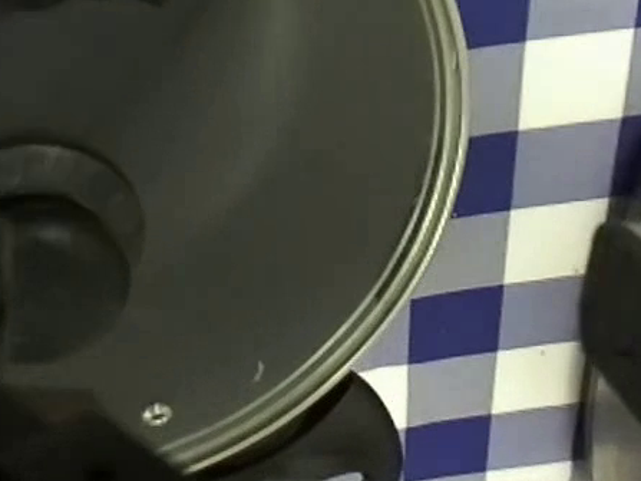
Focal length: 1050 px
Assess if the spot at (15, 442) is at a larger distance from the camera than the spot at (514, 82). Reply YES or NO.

NO

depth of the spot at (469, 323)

Estimated at 525 mm.

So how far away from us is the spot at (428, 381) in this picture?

Depth: 540 mm.

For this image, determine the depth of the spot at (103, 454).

The spot at (103, 454) sits about 95 mm away.

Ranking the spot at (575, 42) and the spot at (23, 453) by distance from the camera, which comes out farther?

The spot at (575, 42) is farther.

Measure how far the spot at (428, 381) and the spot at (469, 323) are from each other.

About 37 mm apart.

